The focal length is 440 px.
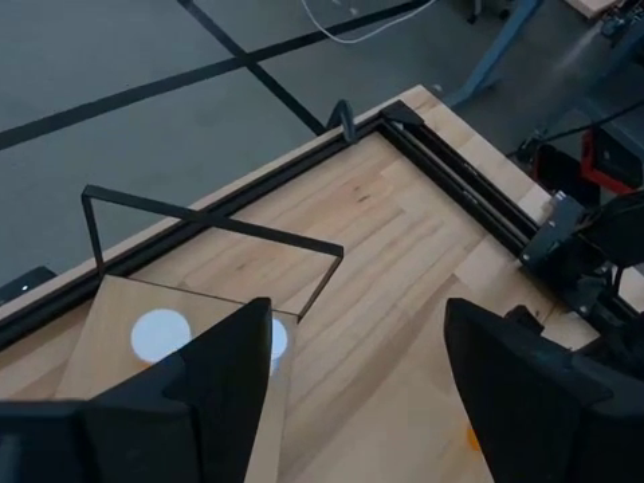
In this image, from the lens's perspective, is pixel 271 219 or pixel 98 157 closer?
pixel 271 219

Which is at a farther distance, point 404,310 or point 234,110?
point 234,110

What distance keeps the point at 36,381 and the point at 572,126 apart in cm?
257.3

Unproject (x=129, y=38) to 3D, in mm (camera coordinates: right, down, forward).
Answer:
(-854, -901, 1925)

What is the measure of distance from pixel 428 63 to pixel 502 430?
9.093 feet

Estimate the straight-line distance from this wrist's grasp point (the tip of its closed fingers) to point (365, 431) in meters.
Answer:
0.40

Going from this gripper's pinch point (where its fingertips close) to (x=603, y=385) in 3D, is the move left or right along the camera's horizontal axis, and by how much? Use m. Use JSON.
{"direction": "right", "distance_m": 0.031}

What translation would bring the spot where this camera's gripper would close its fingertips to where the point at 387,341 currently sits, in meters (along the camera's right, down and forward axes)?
(0.068, 0.101, 0.418)

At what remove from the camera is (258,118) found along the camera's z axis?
1.90m

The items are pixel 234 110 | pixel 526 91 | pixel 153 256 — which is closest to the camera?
pixel 153 256

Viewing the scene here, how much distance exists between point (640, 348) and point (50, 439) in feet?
1.39

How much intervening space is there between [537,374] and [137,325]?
331 mm

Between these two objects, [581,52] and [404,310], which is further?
[581,52]

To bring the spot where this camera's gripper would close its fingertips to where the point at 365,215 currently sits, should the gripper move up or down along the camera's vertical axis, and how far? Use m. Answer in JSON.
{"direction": "up", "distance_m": 0.058}

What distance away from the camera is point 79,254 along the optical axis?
4.423 feet

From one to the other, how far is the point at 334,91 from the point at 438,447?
76.37 inches

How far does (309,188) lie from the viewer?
621 mm

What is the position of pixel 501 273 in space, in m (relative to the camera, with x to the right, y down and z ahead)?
(0.267, 0.047, 0.645)

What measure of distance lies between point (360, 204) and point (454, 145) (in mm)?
256

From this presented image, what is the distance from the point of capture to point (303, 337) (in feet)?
1.63

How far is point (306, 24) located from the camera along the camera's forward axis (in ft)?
7.88

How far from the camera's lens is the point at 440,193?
699 millimetres

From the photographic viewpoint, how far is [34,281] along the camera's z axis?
0.79 m

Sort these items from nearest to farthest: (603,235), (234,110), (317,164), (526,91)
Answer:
(603,235) → (317,164) → (234,110) → (526,91)

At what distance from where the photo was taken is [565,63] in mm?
3009

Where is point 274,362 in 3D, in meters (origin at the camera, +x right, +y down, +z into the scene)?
(-0.039, 0.098, 0.351)

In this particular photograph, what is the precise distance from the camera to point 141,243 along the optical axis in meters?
0.48
